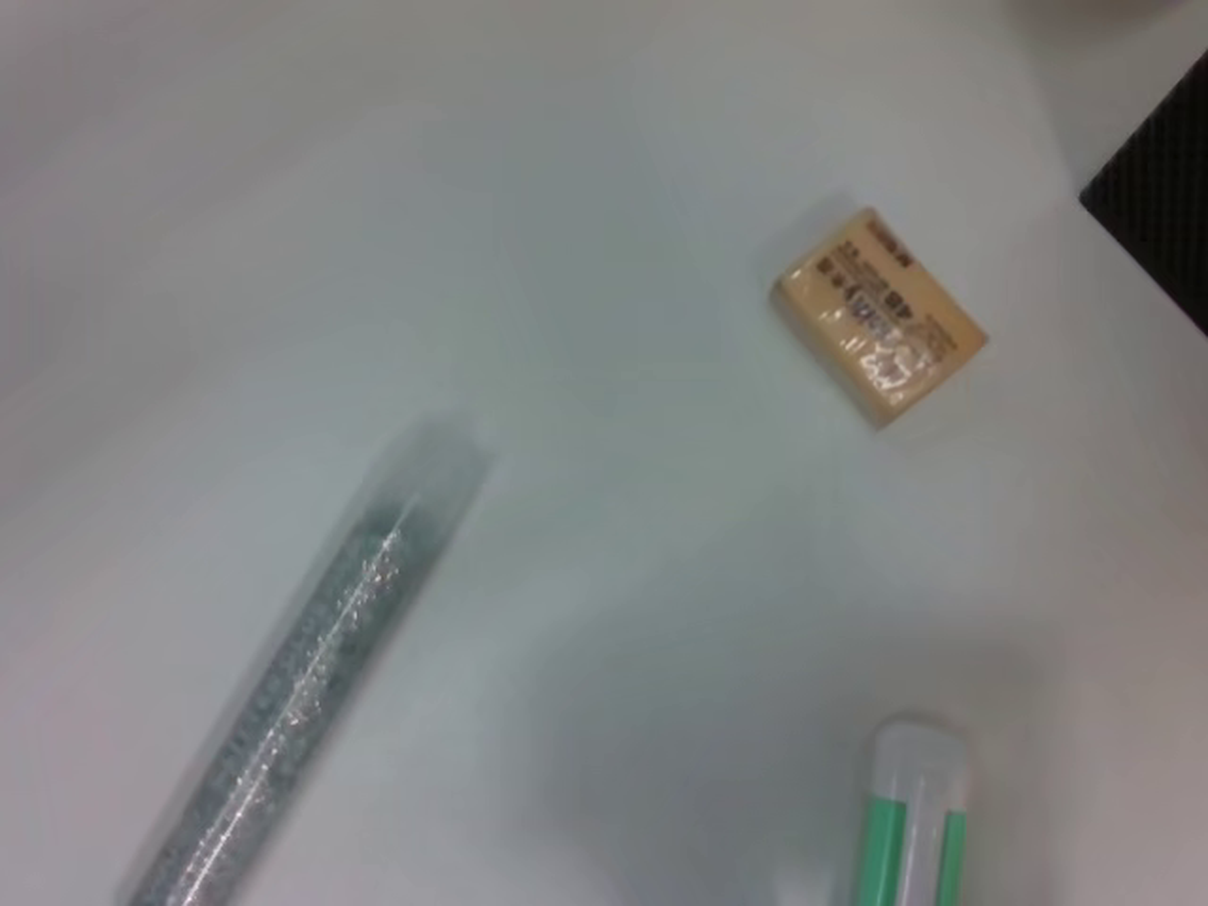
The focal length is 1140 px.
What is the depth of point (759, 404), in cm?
20.6
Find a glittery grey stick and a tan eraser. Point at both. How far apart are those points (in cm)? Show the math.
Glittery grey stick: at (384, 561), depth ≈ 19.5 cm
Tan eraser: at (871, 310), depth ≈ 19.6 cm
Gap across the image ≈ 9.3 cm
Depth gap = 19.6 - 19.5 = 0.1 cm
Total distance = √(gap across the image² + depth gap²) = √(9.3² + 0.1²) = 9.3 cm
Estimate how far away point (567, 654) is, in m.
0.200
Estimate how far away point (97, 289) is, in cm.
21.4
